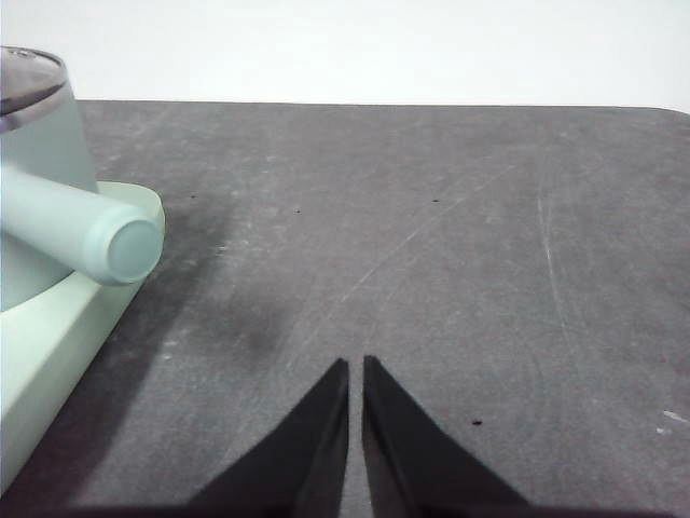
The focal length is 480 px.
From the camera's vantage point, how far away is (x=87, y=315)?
23.8 centimetres

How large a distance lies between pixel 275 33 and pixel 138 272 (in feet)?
1.765

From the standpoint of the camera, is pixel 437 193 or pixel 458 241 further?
pixel 437 193

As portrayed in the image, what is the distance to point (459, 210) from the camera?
1.406 ft

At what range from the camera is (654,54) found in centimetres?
63.0

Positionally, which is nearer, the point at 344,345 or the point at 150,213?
the point at 344,345

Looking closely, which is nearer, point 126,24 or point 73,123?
point 73,123

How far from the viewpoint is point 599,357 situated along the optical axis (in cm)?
28.2

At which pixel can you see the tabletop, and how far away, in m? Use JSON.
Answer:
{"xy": [431, 216], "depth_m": 0.419}

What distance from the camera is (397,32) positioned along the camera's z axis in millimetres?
629

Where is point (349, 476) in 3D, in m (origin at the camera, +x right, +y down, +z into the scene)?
(-0.002, 0.099, 0.221)

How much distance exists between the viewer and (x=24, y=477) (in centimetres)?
21.8

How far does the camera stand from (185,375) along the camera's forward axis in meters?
0.270

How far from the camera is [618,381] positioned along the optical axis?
0.881ft

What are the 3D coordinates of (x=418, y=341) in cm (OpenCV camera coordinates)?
(3.9, 5.1, 29.3)

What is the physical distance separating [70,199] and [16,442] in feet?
0.322

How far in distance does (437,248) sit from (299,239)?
0.109 meters

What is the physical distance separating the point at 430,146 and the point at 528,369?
0.338 meters
